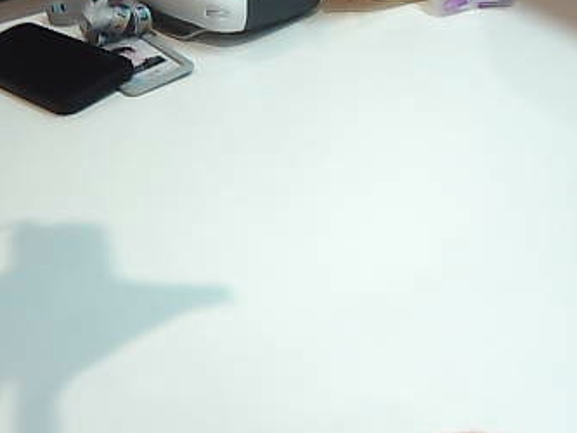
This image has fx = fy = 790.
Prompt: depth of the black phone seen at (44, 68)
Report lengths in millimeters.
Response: 709 millimeters

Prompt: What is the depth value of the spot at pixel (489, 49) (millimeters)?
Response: 705 millimeters

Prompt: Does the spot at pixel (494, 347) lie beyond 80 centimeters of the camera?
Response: no

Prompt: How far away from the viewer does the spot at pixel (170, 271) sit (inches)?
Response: 19.7 inches

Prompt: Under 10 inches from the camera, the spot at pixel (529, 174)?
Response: no

